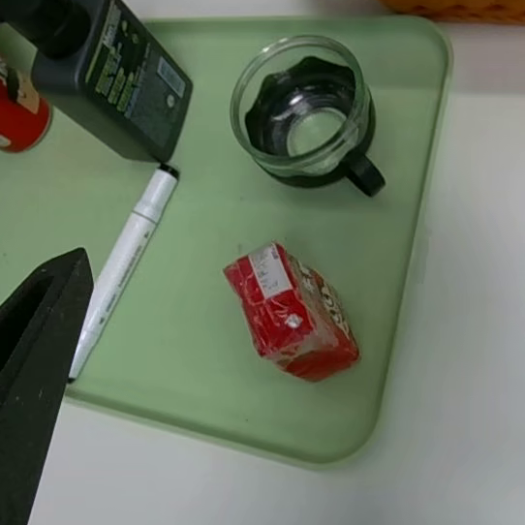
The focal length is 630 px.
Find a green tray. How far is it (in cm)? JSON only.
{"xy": [11, 210], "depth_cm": 45.5}
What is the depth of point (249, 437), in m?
0.352
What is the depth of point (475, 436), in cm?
31.5
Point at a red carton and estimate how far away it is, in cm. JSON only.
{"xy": [291, 302], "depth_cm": 26.7}
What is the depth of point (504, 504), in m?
0.302
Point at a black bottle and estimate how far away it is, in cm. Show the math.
Position in the image: (109, 77)
Endpoints: (51, 102), (141, 23)
Size in the image = √((141 − 51)² + (102 − 23)²) = 120 px
True size ≈ 7.0 cm
Depth = focal length × true size / size in the image = 630 × 7.0 / 120 = 36.8 cm
